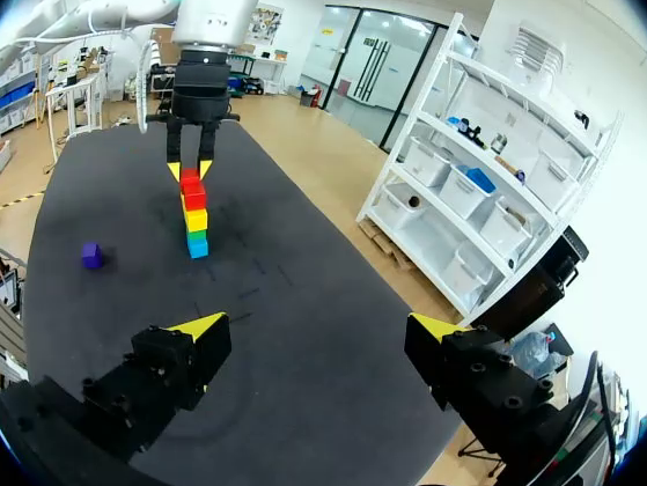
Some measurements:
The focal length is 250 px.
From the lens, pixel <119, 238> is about 13.1 in away.
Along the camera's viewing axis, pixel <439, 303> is 60.9 in out.
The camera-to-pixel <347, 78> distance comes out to 129.5 in.
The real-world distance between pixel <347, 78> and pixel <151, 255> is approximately 159.0 in.
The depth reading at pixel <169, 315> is 11.5 in.
